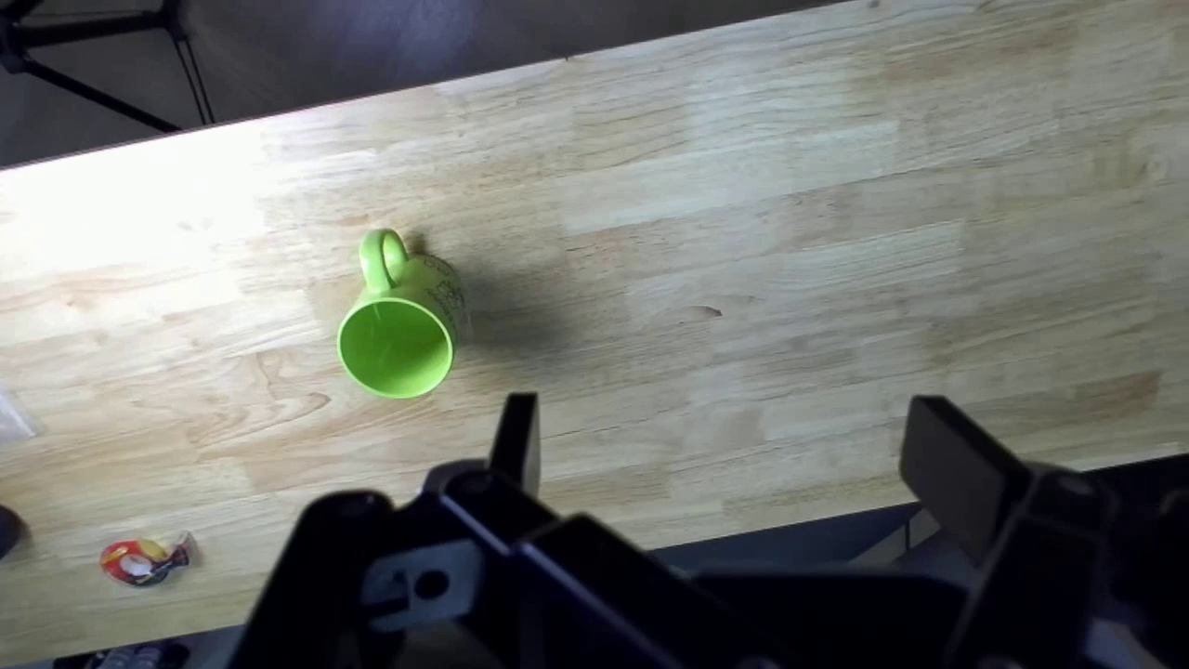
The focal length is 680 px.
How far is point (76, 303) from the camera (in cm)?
57.9
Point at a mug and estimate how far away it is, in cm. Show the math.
Pixel: (397, 347)
Endpoints: (383, 397), (420, 252)
Apparent span = sqrt((420 - 383)**2 + (397 - 252)**2) = 150 px
Physical span ~ 12.3 cm
Distance from the camera = focal length * physical span / apparent span = 680 * 12.3 / 150 = 55.8 cm
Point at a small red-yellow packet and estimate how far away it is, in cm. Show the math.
Pixel: (139, 560)
Endpoints: (145, 539), (150, 585)
Apparent span = sqrt((150 - 145)**2 + (585 - 539)**2) = 46 px
Physical span ~ 4.8 cm
Distance from the camera = focal length * physical span / apparent span = 680 * 4.8 / 46 = 71.0 cm
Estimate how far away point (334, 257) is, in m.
0.573
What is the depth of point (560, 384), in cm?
64.5
